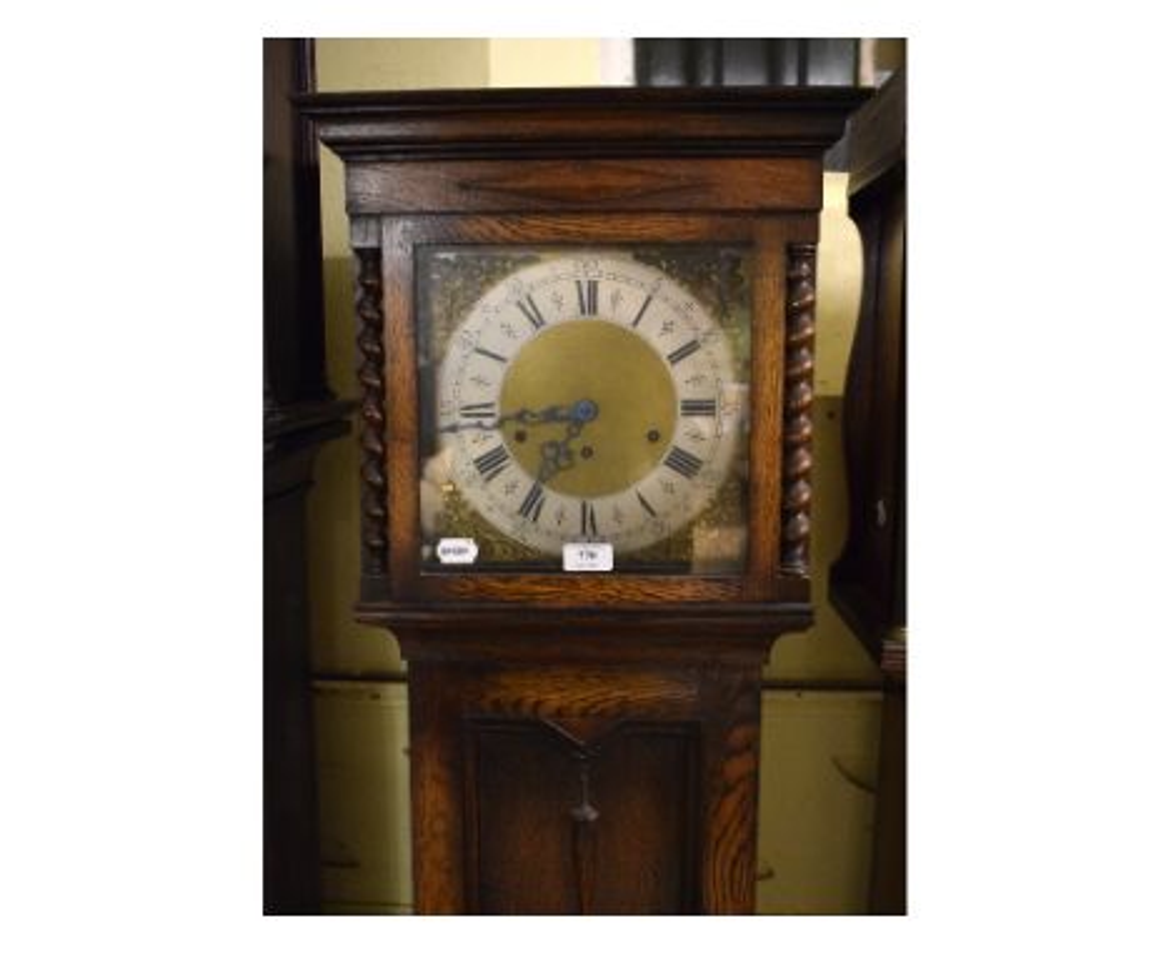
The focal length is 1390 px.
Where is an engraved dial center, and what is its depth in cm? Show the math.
Pixel: (601, 401)
Endpoints: (574, 321), (606, 494)
Span in pixels = sqrt((606 - 574)^2 + (494 - 321)^2) = 176 px
True span: about 14.0 cm
Depth = focal length * true span / span in pixels = 1390 * 14.0 / 176 = 110.6 cm
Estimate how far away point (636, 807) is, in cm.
116.8
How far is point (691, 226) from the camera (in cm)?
107.7
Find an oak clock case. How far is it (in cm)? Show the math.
Pixel: (591, 434)
Endpoints: (584, 96), (584, 907)
Span in pixels = 907 - 96 = 811 px
True span: about 64.9 cm
Depth = focal length * true span / span in pixels = 1390 * 64.9 / 811 = 111.2 cm
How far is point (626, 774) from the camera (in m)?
1.16
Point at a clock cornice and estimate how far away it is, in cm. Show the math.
Pixel: (576, 113)
Endpoints: (306, 113), (866, 93)
Span in pixels = sqrt((866 - 306)^2 + (113 - 93)^2) = 560 px
True span: about 42.8 cm
Depth = focal length * true span / span in pixels = 1390 * 42.8 / 560 = 106.2 cm
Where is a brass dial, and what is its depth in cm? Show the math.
Pixel: (586, 404)
Endpoints: (439, 419), (741, 389)
Span in pixels = sqrt((741 - 439)^2 + (419 - 389)^2) = 303 px
True span: about 24.3 cm
Depth = focal length * true span / span in pixels = 1390 * 24.3 / 303 = 111.5 cm
